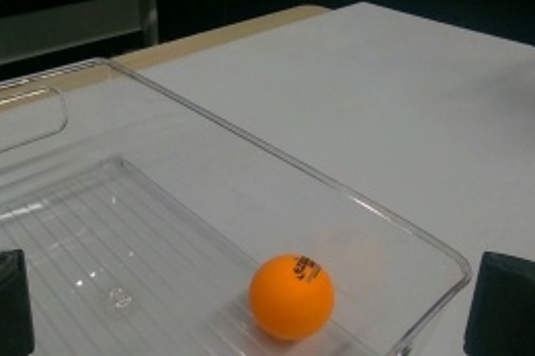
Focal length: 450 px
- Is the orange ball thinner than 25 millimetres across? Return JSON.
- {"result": false}
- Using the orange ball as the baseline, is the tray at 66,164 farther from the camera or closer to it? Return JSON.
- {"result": "farther"}
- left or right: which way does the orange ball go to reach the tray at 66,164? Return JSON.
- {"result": "left"}
